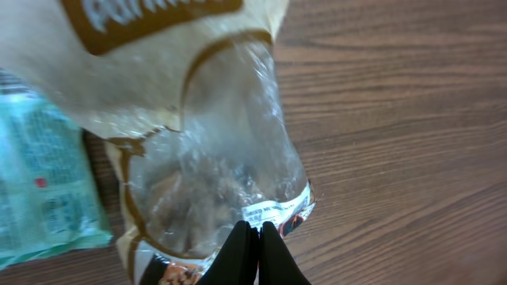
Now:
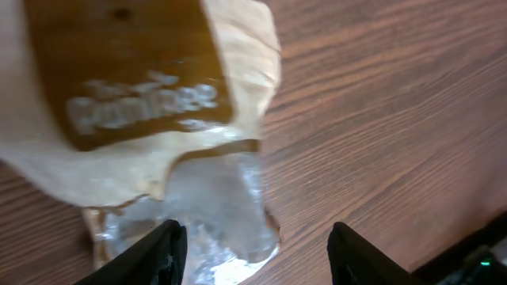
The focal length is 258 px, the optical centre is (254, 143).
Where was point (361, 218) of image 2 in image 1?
[419, 233]
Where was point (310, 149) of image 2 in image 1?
[391, 138]
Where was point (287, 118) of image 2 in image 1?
[379, 100]
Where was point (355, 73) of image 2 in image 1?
[441, 76]
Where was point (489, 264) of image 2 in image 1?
out of view
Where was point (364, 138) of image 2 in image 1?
[437, 143]
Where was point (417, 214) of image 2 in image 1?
[470, 250]
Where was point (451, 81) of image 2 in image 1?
out of view
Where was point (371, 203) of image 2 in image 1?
[430, 219]
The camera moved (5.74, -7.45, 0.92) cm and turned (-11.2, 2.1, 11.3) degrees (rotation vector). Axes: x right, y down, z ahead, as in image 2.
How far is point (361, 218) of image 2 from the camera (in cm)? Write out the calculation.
In image 1: (419, 233)
Lens distortion: small
Corrected for the turn = (419, 233) rotated by (11.2, -2.1, -11.3) degrees = (409, 148)
Parallax in y = 148 - 218 = -70 px
Pixels from centre = 148 - 143 = 5 px
Depth = (focal length * move down - pixels from centre * move ahead) / parallax = (258 * (-7.45) - 5 * 0.92) / (-70) = (-1922.1 - 4.6) / (-70) = -1926.7 / (-70) = 27.5 cm
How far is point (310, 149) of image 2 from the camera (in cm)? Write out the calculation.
In image 1: (391, 138)
Lens distortion: small
Corrected for the turn = (391, 138) rotated by (11.2, -2.1, -11.3) degrees = (375, 61)
Parallax in y = 61 - 149 = -88 px
Pixels from centre = 61 - 143 = -82 px
Depth = (focal length * move down - pixels from centre * move ahead) / parallax = (258 * (-7.45) - (-82) * 0.92) / (-88) = (-1922.1 - (-75.44)) / (-88) = -1846.66 / (-88) = 21.0 cm
